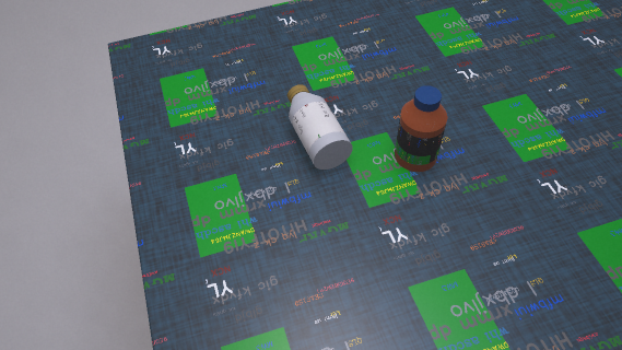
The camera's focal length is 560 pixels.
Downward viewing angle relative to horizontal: 54°
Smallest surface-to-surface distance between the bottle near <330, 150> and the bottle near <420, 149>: 2.2 inches
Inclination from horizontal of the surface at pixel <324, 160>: 90°
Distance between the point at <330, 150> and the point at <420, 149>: 4.3 inches
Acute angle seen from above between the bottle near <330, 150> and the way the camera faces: 22°
